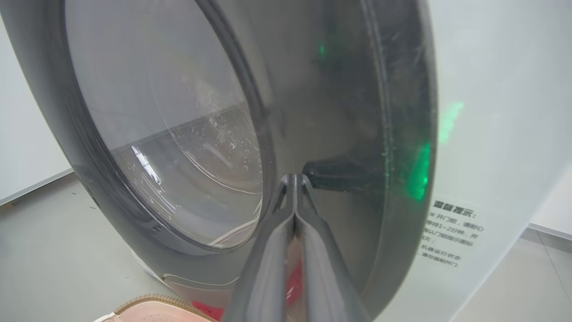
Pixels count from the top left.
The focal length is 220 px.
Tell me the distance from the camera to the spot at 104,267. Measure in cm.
53.4 cm.
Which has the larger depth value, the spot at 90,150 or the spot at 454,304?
The spot at 90,150.
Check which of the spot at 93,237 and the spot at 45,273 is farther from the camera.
The spot at 93,237.
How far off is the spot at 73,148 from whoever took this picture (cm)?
26.0 cm.
